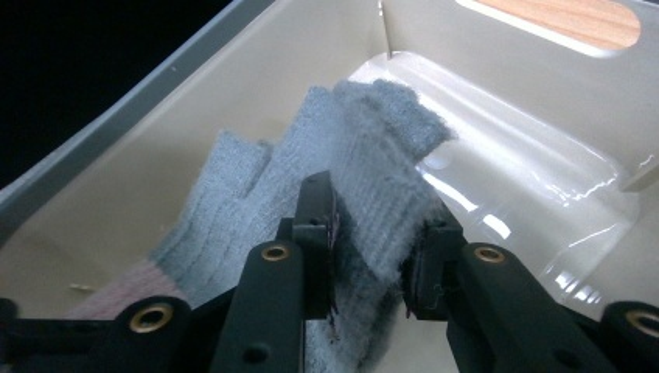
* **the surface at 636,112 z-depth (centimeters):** 13.7
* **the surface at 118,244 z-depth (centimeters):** 18.8
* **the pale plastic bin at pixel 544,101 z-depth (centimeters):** 16.8
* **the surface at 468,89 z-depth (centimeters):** 19.9
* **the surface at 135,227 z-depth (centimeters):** 19.0
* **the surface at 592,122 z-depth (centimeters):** 15.5
